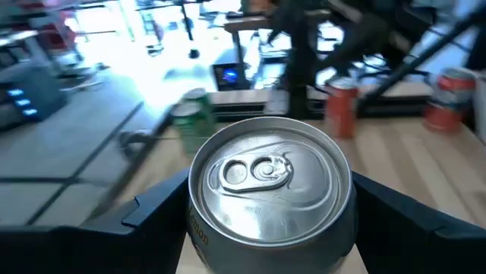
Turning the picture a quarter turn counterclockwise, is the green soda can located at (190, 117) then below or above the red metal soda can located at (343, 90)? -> Below.
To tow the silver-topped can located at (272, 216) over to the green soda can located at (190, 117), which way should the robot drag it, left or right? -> Left.
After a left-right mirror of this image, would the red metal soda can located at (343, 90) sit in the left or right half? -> Left.
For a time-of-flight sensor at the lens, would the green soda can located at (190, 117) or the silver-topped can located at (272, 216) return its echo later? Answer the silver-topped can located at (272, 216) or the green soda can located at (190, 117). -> The green soda can.
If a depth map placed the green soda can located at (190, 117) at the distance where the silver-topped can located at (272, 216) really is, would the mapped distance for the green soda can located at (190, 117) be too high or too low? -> Too low.
